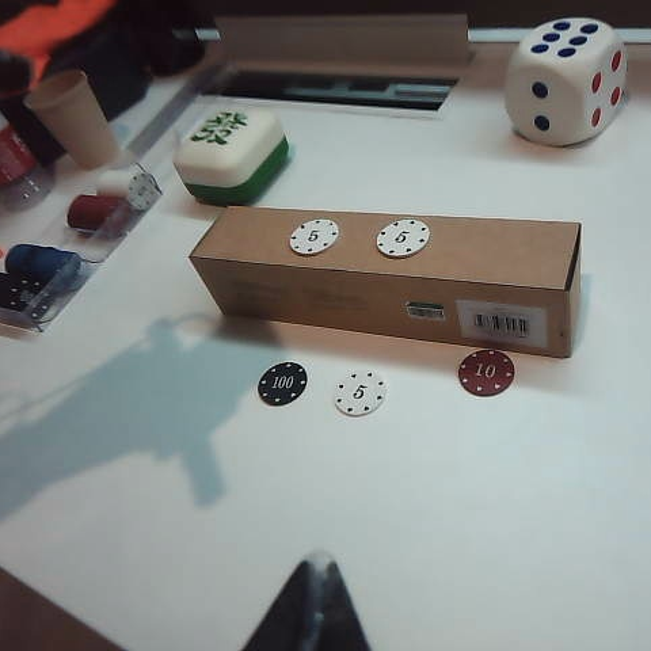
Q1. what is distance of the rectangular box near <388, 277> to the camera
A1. Roughly 42.4 centimeters.

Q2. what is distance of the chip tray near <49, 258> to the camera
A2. Roughly 58.9 centimeters.

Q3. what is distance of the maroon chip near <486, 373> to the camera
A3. Roughly 42.9 centimeters.

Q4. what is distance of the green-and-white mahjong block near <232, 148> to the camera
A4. Roughly 59.9 centimeters.

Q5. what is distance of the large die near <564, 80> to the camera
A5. Roughly 52.1 centimeters.

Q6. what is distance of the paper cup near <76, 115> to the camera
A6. Roughly 71.1 centimeters.

